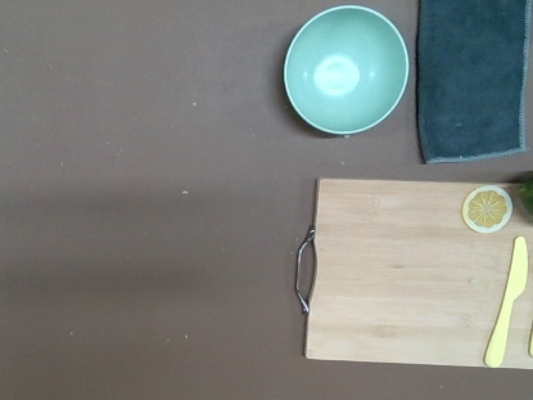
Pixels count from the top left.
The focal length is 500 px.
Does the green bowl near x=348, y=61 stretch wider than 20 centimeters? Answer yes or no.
no
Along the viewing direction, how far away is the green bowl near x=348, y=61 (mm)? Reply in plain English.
Looking through the camera, the green bowl near x=348, y=61 is about 573 millimeters away.
